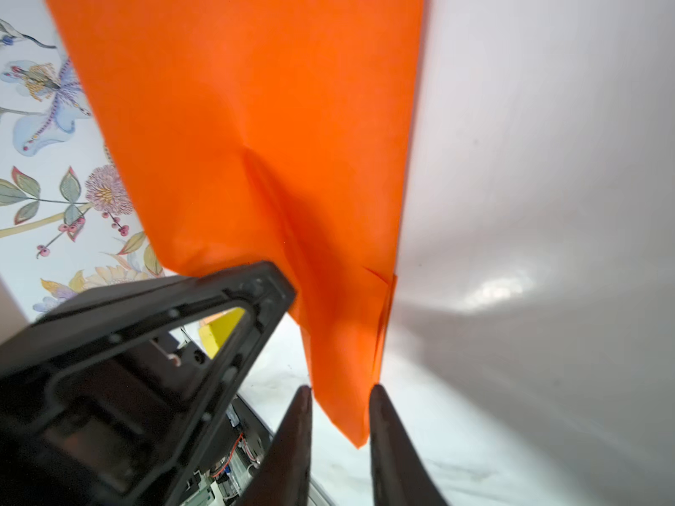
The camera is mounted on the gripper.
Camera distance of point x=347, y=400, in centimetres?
Roughly 13.0 cm
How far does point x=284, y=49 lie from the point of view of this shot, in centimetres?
Roughly 6.8 cm
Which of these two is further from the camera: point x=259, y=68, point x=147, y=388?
Point x=147, y=388
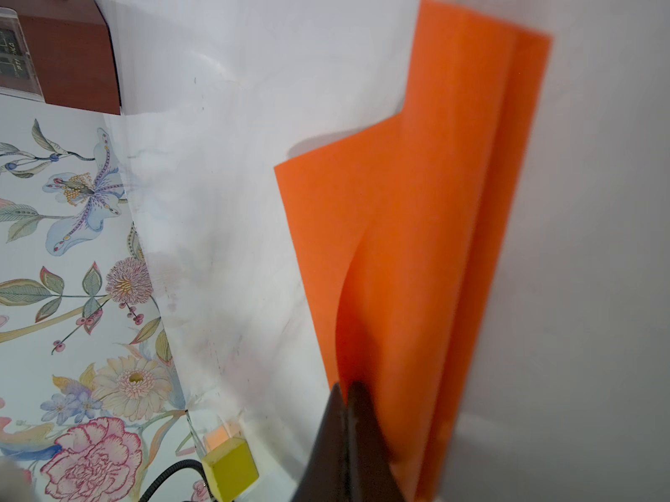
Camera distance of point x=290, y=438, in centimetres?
Roughly 16.0 cm
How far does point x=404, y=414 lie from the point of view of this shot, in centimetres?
Roughly 7.1 cm
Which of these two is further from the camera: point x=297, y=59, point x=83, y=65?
Point x=83, y=65
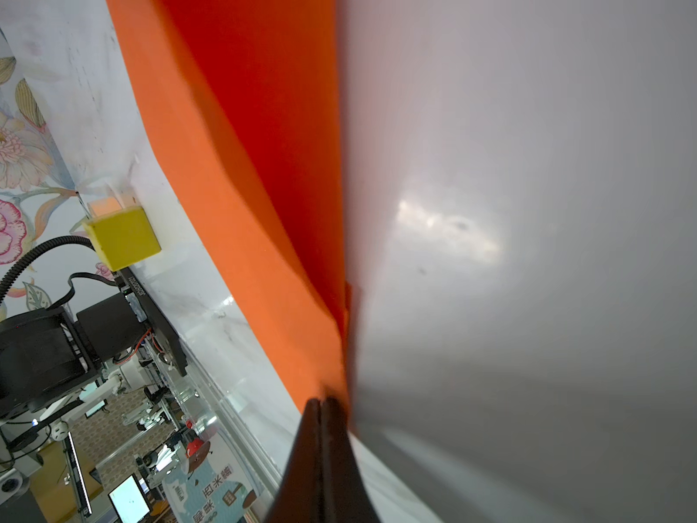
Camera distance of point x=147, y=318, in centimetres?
Roughly 32.7 cm
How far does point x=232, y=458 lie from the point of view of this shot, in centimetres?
Roughly 27.7 cm
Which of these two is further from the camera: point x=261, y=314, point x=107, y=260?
Point x=107, y=260
